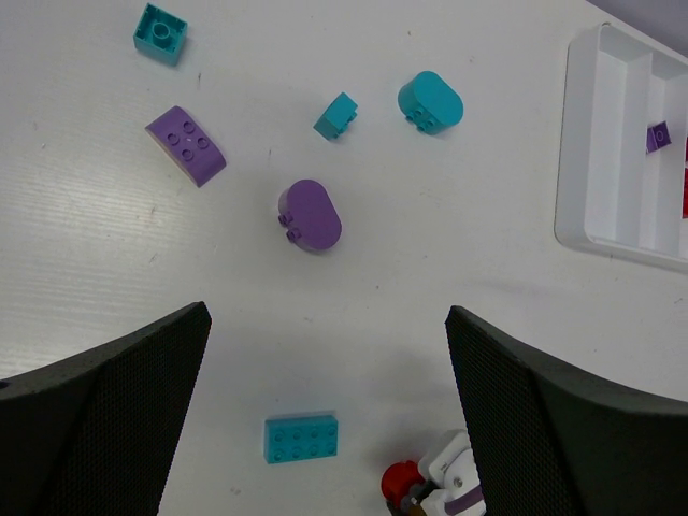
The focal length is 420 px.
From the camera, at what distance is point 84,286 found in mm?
321

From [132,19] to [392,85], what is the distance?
23.9 centimetres

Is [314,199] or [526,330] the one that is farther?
[526,330]

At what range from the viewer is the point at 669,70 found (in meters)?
0.559

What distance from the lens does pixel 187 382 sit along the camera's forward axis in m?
0.132

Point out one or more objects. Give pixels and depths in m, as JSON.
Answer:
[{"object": "purple rounded lego", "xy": [310, 215], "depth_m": 0.358}, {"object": "teal rounded lego", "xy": [430, 102], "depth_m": 0.407}, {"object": "purple brick", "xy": [185, 145], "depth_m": 0.333}]

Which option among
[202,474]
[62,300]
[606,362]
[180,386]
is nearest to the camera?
[180,386]

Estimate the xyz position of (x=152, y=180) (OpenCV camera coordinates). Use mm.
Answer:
(-155, -66, 341)

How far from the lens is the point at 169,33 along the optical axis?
1.078 feet

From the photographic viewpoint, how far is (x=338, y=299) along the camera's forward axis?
398 millimetres

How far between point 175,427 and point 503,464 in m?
0.091

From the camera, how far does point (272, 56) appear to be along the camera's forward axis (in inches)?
14.97

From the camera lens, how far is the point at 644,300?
562 mm

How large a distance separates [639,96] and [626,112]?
0.022m

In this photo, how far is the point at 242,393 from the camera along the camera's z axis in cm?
36.3

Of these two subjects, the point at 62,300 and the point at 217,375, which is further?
the point at 217,375

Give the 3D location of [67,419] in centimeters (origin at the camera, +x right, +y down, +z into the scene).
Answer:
(-5.0, 2.9, 7.5)

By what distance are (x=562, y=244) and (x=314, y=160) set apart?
323 mm
